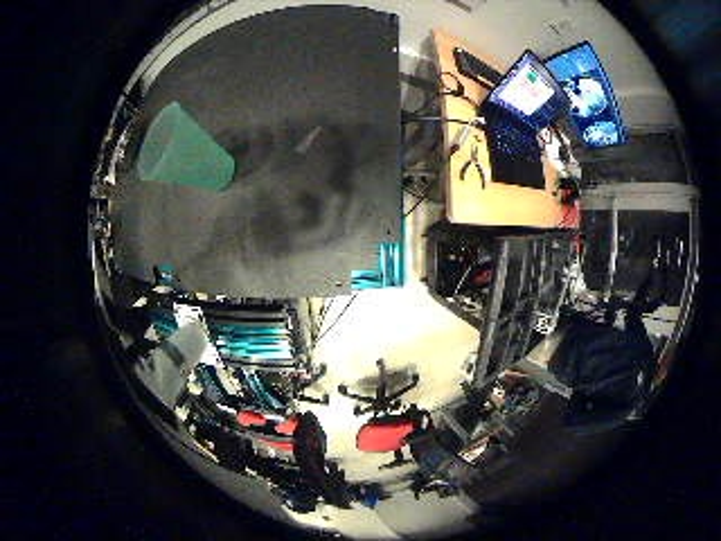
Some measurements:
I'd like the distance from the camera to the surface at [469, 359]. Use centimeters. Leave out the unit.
174.6

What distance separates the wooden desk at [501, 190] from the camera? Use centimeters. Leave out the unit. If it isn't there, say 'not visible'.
47.4

